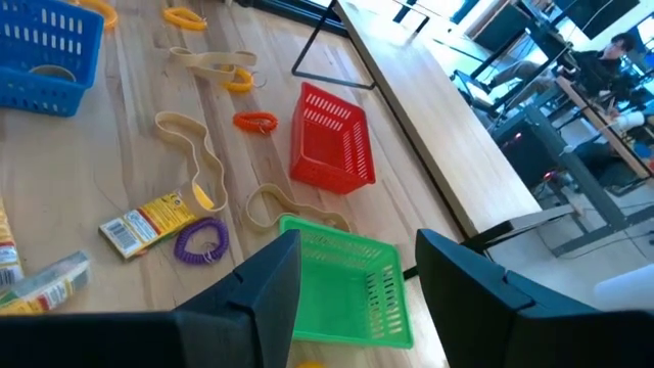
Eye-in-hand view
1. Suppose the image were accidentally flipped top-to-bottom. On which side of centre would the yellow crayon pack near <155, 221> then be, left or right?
left
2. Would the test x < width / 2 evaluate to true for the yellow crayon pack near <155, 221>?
yes
